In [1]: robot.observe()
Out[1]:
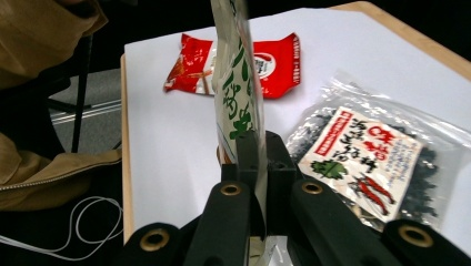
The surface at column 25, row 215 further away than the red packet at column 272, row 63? no
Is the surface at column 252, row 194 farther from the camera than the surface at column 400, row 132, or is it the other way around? surface at column 400, row 132
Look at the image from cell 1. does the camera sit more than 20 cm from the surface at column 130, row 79 yes
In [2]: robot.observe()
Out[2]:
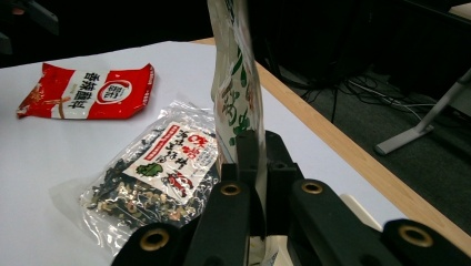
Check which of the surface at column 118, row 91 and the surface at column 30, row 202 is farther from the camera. surface at column 118, row 91
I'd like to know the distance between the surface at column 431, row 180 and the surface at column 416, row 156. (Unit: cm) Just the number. 15.7
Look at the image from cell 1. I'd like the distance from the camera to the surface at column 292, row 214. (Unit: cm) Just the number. 7.3
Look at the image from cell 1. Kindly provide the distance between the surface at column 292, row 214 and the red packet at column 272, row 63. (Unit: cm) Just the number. 36.2
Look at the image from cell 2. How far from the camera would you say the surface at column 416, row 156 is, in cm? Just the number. 139.3
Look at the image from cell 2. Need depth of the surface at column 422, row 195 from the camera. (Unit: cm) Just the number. 121.6
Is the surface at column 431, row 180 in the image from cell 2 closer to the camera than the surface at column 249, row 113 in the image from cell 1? no
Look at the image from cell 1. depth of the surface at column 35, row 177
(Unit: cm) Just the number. 26.4
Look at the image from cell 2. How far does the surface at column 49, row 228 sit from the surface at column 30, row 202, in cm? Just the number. 5.2
